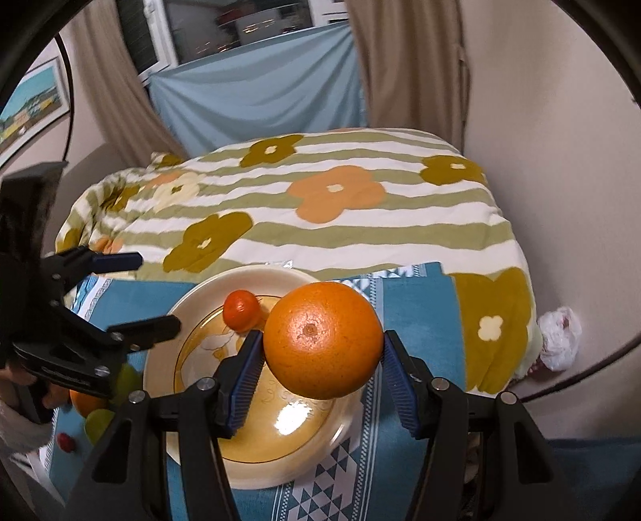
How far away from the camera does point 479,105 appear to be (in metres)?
0.692

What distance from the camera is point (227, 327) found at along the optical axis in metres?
0.231

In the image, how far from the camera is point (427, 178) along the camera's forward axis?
0.659 meters

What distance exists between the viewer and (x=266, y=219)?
645mm

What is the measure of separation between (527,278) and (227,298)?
55.8cm

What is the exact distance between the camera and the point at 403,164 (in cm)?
72.9

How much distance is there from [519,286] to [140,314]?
2.112 feet

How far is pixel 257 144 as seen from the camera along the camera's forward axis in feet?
3.312

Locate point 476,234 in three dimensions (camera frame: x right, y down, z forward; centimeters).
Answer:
(35.4, -9.2, 47.6)

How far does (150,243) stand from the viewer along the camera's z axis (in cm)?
72.2

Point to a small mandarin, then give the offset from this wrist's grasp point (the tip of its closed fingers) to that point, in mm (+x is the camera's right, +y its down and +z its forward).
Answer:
[240,310], offset (-72, -5, 78)

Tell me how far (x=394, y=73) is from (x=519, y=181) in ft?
2.406

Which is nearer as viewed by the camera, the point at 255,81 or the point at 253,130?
the point at 255,81

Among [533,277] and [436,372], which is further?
[533,277]

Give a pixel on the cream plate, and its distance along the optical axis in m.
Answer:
[160,360], 0.193 m

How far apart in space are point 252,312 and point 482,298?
0.401 meters

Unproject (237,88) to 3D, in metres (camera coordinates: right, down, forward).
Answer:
(-0.480, -1.063, 1.051)

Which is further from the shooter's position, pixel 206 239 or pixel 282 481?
pixel 206 239

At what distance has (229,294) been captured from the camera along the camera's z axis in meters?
0.242
